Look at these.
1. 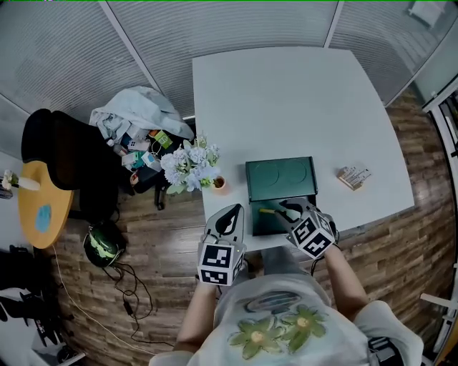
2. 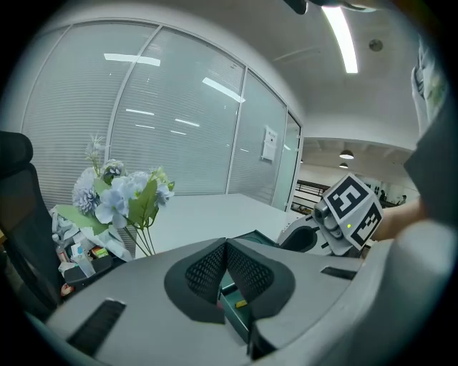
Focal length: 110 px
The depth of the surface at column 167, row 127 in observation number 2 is 73.2 centimeters.
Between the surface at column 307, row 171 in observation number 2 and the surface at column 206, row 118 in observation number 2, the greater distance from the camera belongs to the surface at column 307, row 171 in observation number 2.
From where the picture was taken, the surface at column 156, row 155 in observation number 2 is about 73.1 centimeters away.
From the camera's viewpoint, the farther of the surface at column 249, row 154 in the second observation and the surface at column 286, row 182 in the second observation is the surface at column 286, row 182 in the second observation.
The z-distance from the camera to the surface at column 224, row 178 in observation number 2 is 116.5 centimeters.
